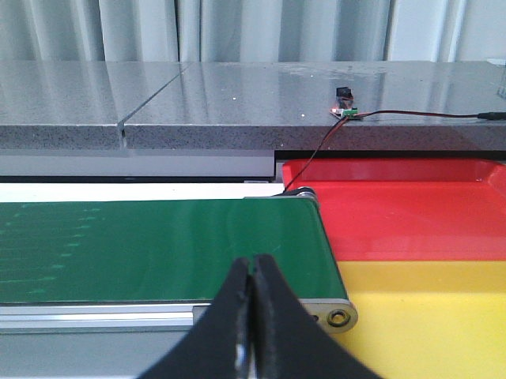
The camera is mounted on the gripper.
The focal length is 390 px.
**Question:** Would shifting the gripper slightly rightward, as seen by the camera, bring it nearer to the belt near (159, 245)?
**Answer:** no

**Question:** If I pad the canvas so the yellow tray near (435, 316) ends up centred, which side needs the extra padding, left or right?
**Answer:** right

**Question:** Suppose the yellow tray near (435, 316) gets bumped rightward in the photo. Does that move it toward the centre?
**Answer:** no

